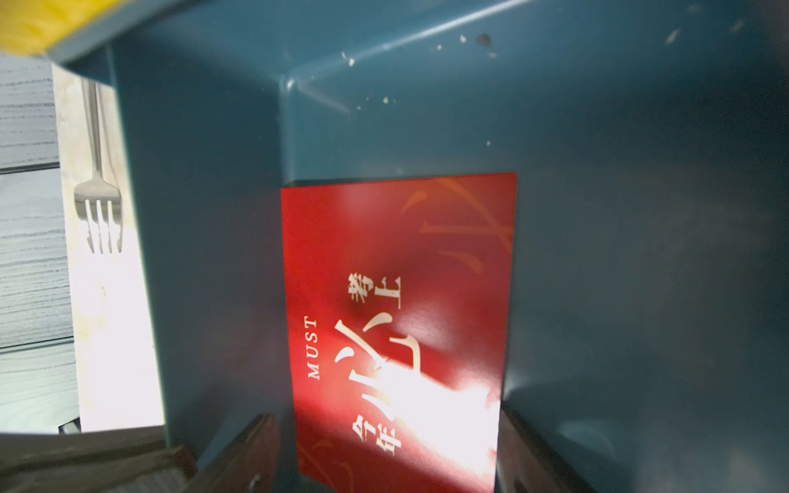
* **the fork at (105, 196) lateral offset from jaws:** Left 25 centimeters.
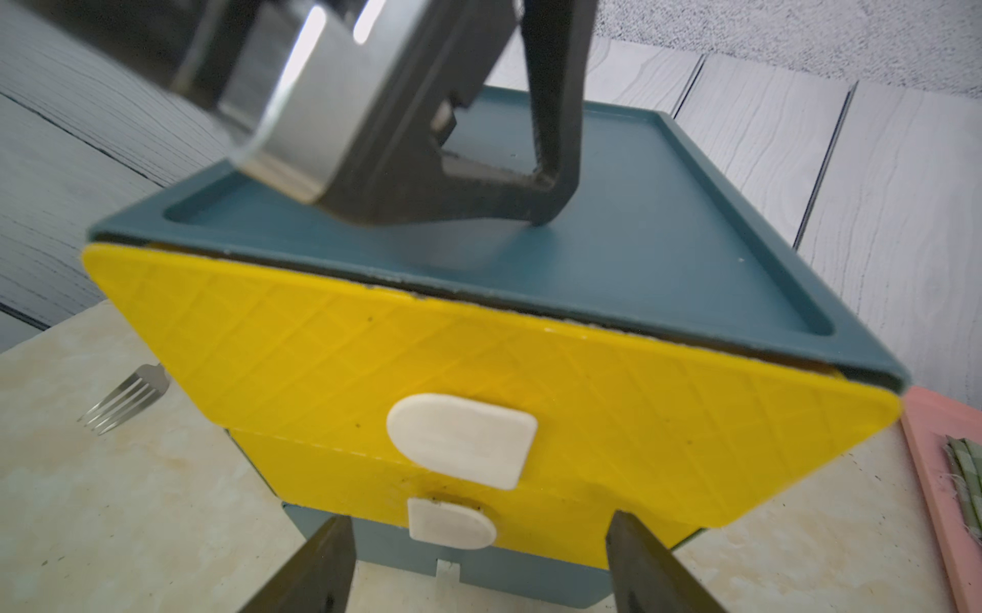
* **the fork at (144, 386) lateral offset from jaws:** Left 29 centimeters.
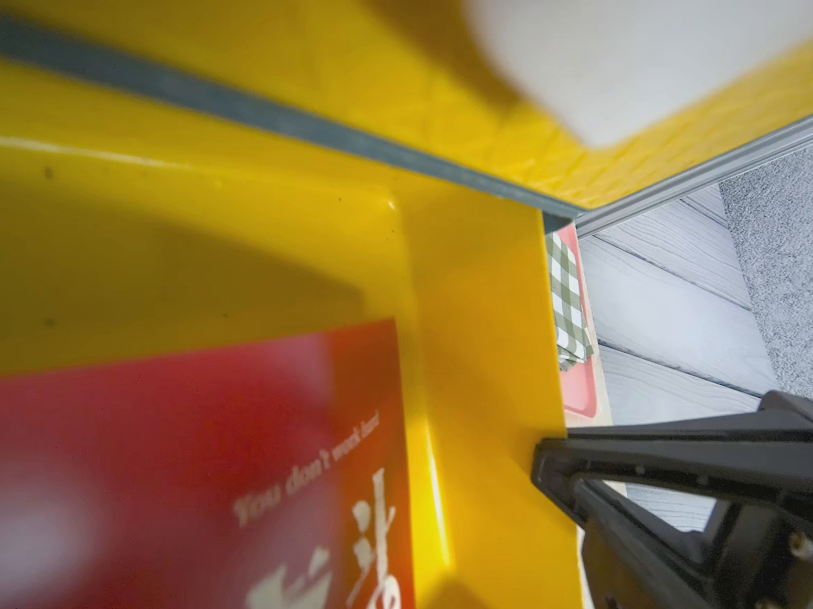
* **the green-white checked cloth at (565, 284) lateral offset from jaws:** Right 19 centimeters.
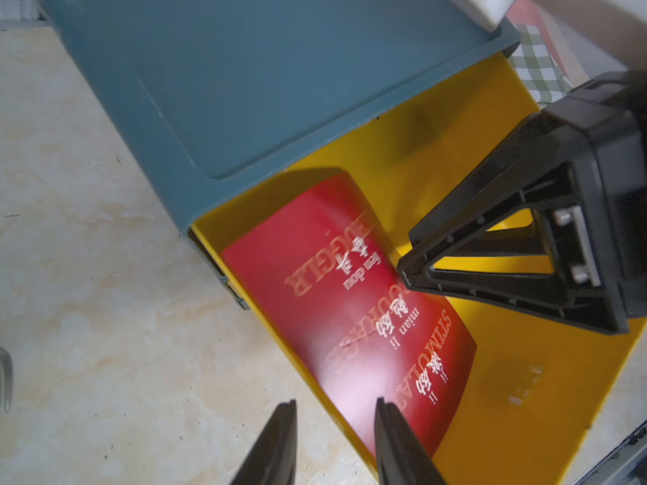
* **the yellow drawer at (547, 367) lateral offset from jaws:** Right 12 centimeters.
